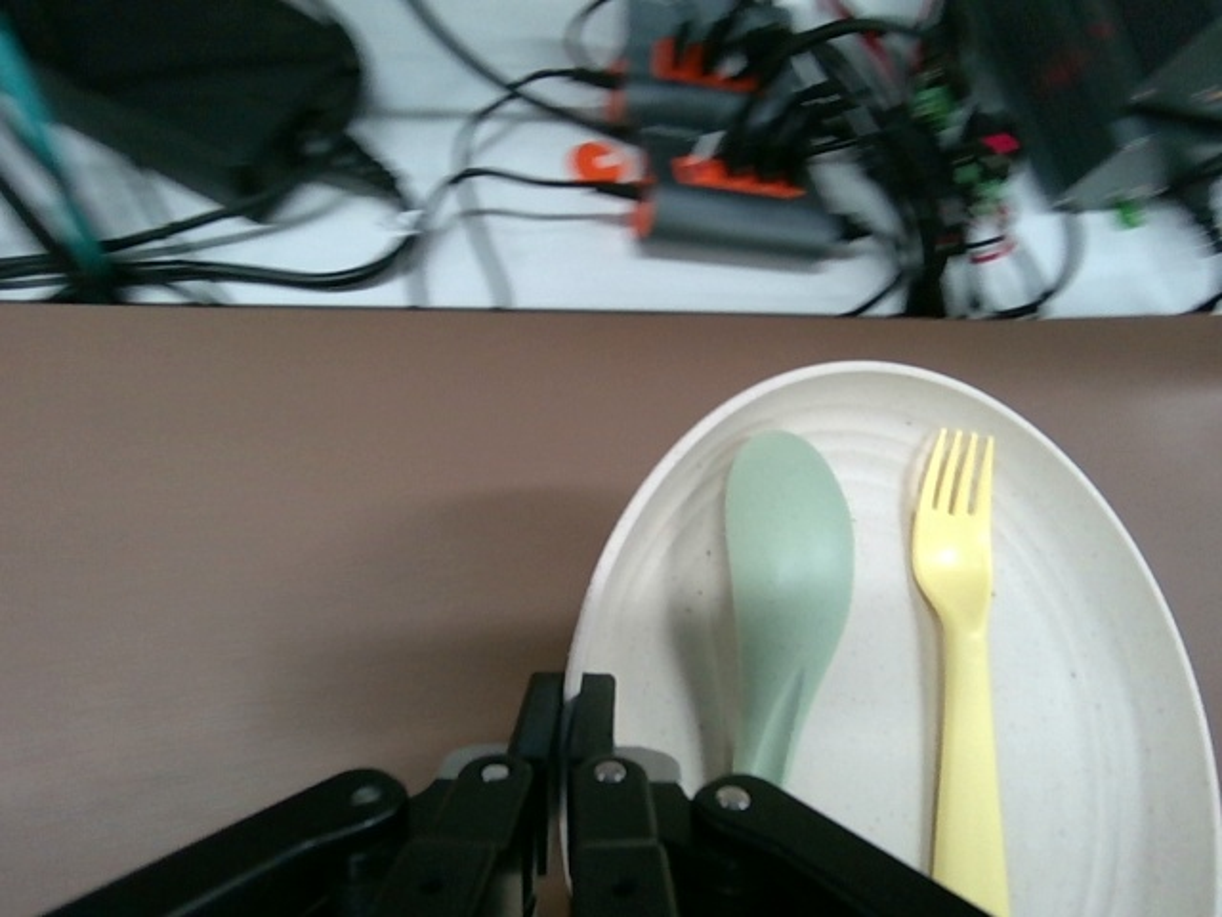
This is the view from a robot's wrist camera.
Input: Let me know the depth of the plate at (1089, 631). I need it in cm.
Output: 19.7
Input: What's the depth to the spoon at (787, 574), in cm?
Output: 17.2
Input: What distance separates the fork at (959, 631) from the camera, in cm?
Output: 18.8
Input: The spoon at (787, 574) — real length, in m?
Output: 0.079
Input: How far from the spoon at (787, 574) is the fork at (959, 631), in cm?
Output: 5.3
